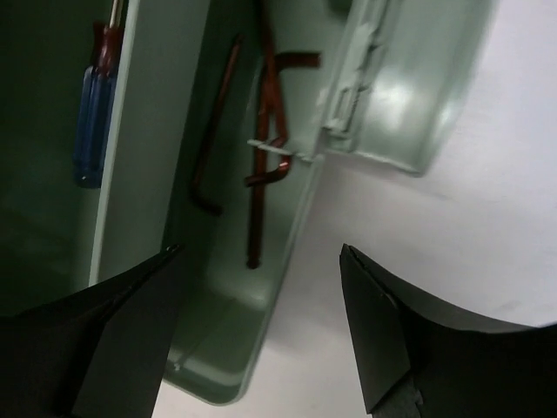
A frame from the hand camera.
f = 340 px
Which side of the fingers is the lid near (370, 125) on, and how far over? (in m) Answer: 0.053 m to the right.
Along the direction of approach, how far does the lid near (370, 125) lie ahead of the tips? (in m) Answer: 0.064 m.
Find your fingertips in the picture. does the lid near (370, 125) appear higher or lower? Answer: Higher.
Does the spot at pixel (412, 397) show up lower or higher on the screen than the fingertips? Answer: Lower.
